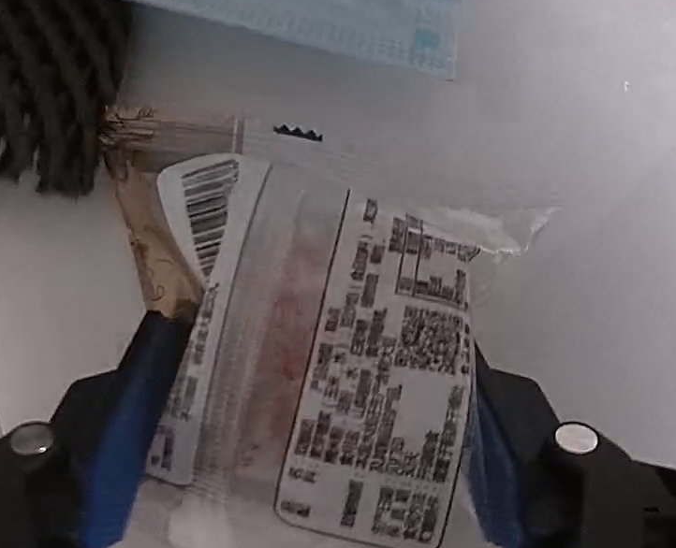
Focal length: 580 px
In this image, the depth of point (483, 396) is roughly 100 mm.
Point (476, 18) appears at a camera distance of 153 mm.
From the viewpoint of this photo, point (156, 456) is 99 mm away.
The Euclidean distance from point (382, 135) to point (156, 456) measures 97 mm.
